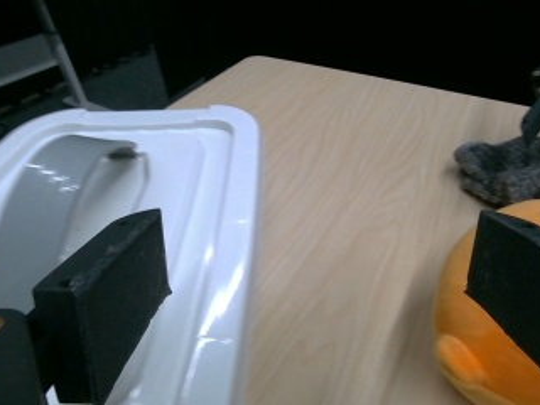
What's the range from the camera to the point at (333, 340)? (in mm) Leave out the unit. 269
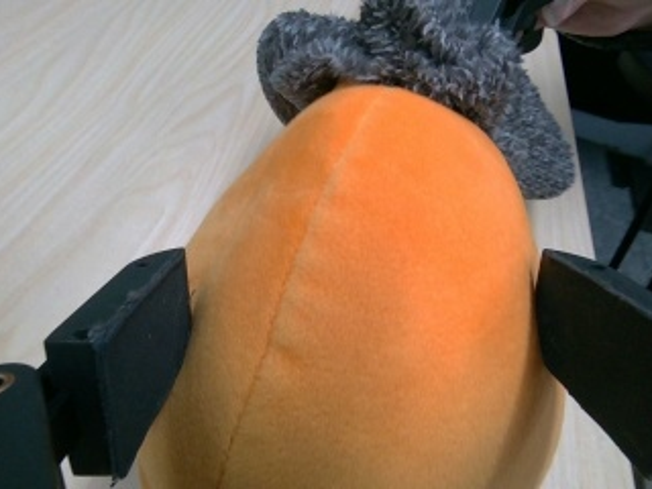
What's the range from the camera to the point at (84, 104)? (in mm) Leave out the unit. 285
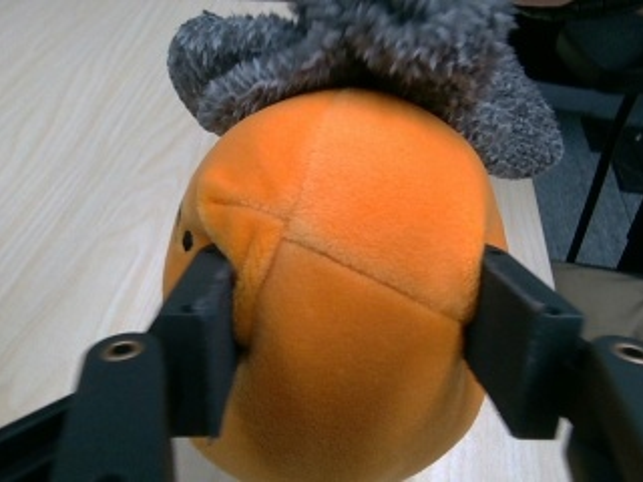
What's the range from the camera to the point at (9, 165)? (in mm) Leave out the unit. 295
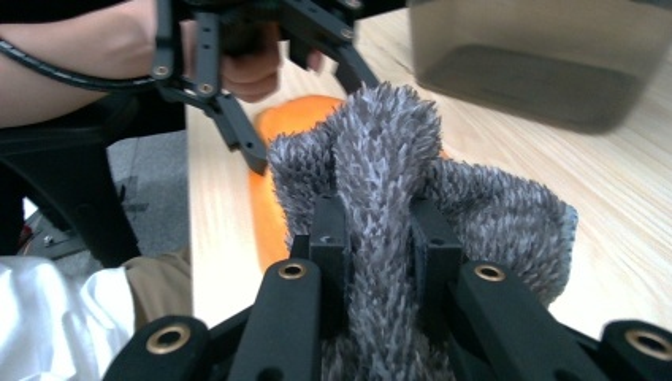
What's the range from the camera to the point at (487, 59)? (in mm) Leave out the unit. 304
